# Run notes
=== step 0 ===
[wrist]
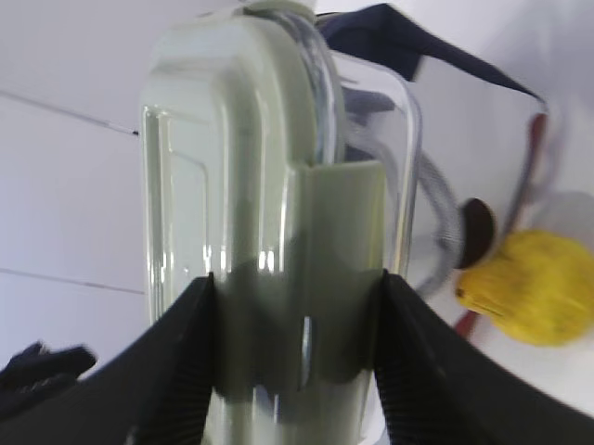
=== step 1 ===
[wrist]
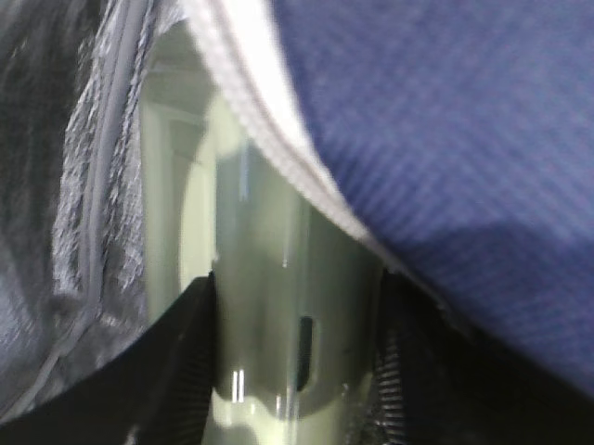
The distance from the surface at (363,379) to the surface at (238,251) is 4.4cm.
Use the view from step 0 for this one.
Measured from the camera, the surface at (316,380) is 10.4cm away.
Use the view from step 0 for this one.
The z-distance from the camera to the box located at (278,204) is 9.6cm.
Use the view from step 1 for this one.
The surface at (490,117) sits 6.8cm from the camera.
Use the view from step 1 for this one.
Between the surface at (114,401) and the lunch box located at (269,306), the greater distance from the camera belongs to the lunch box located at (269,306).
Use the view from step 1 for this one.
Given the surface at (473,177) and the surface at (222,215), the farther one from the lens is the surface at (222,215).
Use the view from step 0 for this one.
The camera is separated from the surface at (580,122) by 33.3cm.
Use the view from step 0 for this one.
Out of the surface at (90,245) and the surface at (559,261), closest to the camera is the surface at (559,261).
